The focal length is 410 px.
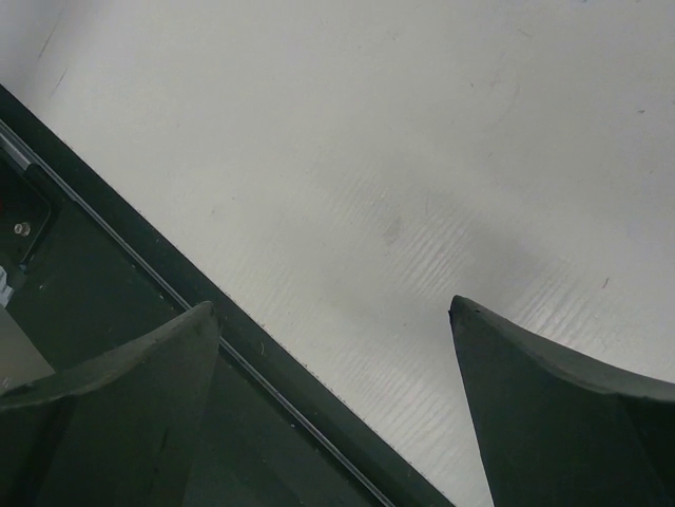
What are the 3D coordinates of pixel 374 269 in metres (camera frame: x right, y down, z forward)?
(0.025, 0.007, 0.285)

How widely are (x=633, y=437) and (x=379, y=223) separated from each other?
233 millimetres

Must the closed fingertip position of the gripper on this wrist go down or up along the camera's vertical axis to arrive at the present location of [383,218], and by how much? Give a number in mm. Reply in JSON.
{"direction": "up", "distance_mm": 46}

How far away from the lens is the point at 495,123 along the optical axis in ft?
0.86

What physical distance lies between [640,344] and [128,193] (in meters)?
0.39

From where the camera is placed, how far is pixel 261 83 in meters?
0.32

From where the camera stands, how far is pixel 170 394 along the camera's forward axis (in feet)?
0.34

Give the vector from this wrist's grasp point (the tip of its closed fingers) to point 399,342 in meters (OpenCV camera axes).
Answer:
(0.042, 0.039, 0.128)

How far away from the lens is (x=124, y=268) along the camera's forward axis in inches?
13.91

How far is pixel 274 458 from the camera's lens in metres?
0.30

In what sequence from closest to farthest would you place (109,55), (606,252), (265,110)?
(606,252) < (265,110) < (109,55)

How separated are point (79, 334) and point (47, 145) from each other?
0.19 meters

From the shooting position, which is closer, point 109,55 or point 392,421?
point 392,421

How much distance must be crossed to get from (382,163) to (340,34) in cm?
10.3

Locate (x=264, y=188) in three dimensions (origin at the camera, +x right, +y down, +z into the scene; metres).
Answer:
(-0.057, -0.054, 0.315)

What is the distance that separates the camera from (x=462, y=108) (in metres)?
0.27

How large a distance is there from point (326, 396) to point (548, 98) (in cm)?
24.6

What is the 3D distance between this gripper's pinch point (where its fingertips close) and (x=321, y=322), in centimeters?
15.0

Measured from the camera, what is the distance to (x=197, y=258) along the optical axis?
1.090 ft

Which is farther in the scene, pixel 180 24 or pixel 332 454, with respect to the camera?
pixel 180 24

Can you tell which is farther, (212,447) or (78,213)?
(78,213)

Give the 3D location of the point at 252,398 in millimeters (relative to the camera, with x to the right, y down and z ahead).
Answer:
(-65, 105, 308)

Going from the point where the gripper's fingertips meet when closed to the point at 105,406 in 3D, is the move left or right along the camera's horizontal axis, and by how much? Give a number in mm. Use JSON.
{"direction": "left", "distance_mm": 42}

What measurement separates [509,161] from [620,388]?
217 mm

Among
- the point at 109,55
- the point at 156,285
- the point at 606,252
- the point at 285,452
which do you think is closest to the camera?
the point at 606,252

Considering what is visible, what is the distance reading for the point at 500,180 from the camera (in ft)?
0.86

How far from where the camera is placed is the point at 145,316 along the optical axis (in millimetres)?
343
